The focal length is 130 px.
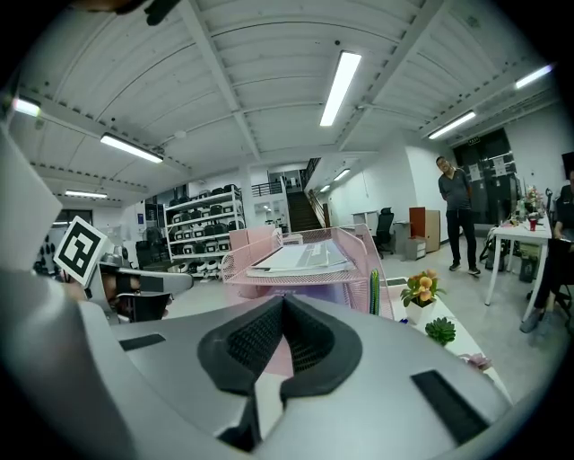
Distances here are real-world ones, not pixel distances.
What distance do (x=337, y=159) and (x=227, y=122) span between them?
3351 mm

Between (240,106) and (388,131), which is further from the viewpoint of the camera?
(388,131)

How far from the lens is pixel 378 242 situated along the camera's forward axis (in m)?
2.753

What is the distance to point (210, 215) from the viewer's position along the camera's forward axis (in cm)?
289.0

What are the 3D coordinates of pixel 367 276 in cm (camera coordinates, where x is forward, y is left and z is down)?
(16.2, -11.1, 6.5)

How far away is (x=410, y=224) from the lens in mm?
2314

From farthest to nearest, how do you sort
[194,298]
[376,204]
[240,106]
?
[376,204]
[194,298]
[240,106]

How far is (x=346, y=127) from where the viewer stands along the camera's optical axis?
228.4 centimetres

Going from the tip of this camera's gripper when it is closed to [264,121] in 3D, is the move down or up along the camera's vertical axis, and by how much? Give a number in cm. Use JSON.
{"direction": "up", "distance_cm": 192.1}

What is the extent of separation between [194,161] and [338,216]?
19.313 ft

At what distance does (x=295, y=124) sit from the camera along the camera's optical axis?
2.188 meters

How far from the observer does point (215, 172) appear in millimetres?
3134

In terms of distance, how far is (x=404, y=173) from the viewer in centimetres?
236.0

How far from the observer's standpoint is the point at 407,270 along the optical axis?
1.769m

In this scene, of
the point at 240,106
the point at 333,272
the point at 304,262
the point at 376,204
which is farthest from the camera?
the point at 376,204

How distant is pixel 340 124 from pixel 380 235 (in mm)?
2553

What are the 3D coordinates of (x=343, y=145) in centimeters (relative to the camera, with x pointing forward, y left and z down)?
(275.9, -137.0, -192.4)

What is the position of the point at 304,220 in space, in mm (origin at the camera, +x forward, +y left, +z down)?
(6280, -883, -348)

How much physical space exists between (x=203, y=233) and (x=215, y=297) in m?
1.543

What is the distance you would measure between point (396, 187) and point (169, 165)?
534.0 cm

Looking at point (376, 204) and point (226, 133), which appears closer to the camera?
point (226, 133)

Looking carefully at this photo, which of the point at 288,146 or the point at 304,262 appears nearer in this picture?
the point at 304,262

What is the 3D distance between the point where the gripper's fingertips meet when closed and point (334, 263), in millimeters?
133

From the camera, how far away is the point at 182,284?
166 mm

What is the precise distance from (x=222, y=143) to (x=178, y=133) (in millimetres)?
1057

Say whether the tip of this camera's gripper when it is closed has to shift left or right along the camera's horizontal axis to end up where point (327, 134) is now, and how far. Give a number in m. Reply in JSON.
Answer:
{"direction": "right", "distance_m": 0.940}

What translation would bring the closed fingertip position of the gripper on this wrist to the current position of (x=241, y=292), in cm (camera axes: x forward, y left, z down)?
(24.8, 11.8, 13.0)
